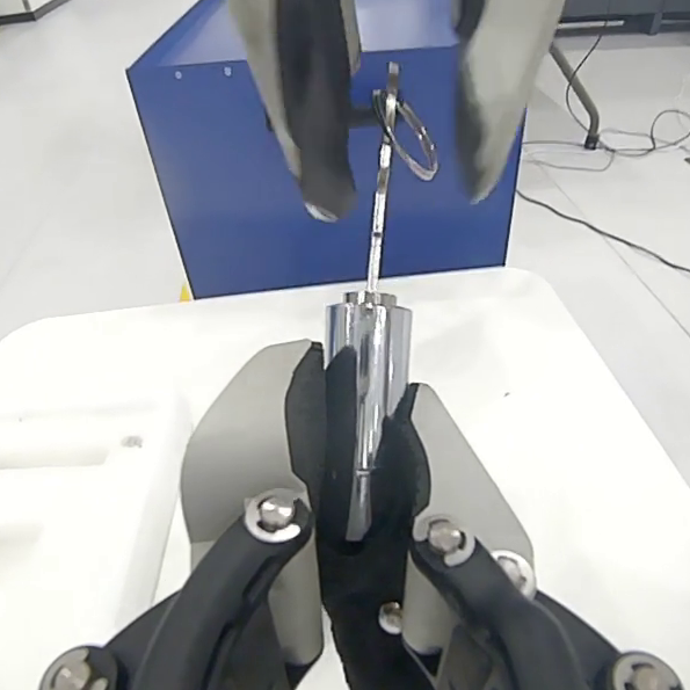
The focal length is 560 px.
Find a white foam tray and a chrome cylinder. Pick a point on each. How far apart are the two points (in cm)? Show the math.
White foam tray: pixel (11, 540), depth ≈ 36.4 cm
Chrome cylinder: pixel (367, 324), depth ≈ 11.5 cm
Offset in the image plane ≈ 26.2 cm
Depth offset = 36.4 - 11.5 = 24.9 cm
Total distance = √(offset in the image plane² + depth offset²) = √(26.2² + 24.9²) = 36.1 cm
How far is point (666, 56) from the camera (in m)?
3.404
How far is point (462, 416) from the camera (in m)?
0.472
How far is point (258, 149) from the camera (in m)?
0.587
